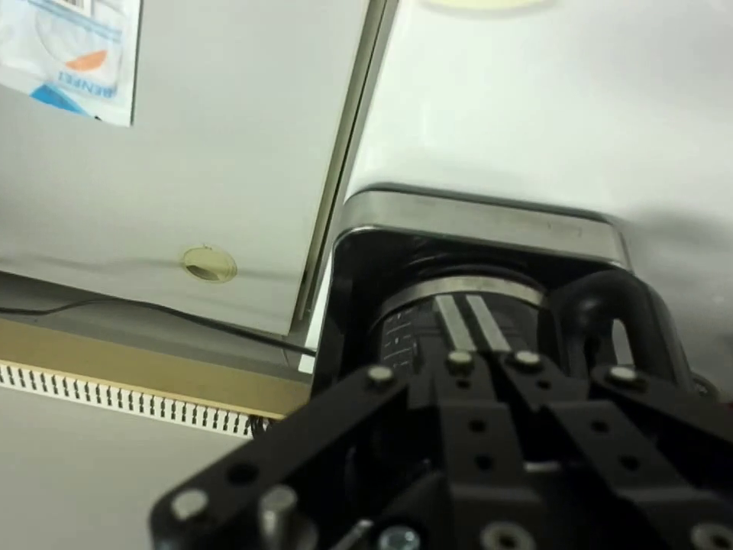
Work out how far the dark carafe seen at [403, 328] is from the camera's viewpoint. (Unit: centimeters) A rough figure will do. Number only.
34
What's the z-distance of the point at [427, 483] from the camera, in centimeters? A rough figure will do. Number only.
10
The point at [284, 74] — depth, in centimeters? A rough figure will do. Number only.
51
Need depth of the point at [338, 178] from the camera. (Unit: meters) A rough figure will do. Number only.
0.58
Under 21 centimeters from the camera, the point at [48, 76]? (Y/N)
N
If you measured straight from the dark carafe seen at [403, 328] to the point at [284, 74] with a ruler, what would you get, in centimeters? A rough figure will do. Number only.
29
